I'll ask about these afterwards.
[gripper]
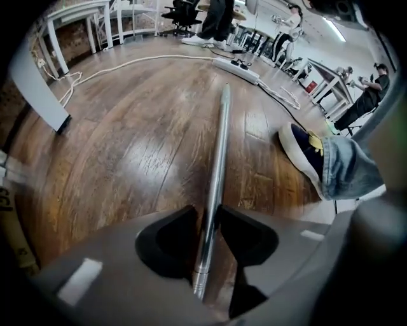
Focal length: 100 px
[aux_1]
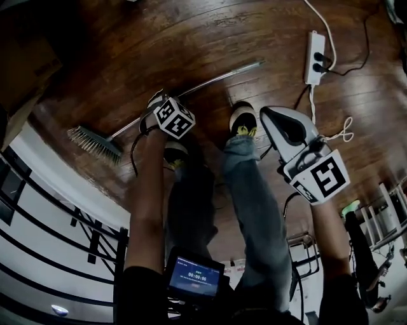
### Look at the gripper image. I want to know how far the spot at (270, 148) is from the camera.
16.9 centimetres

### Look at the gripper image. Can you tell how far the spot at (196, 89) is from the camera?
19.0 centimetres

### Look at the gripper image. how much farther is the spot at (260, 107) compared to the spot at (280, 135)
4.4 centimetres

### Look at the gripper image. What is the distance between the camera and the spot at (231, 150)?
15.1 centimetres

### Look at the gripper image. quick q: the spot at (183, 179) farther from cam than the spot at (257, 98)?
no

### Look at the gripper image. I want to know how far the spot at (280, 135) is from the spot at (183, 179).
22.1 centimetres

